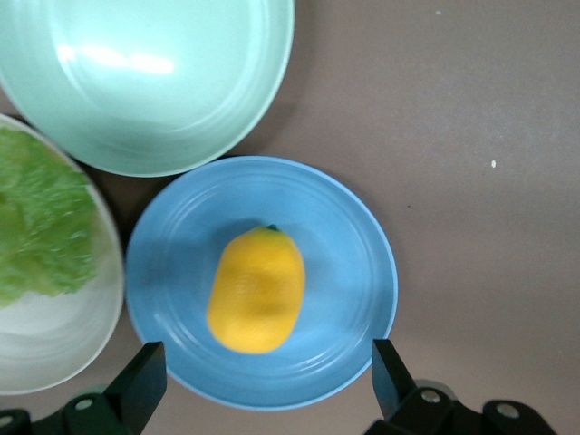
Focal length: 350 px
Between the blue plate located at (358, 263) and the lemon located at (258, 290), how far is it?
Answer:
approx. 8.0 cm
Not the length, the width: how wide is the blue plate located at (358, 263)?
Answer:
approx. 19.6 cm
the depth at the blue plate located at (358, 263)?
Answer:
approx. 25.6 cm
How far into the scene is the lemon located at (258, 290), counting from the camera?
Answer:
approx. 21.7 cm
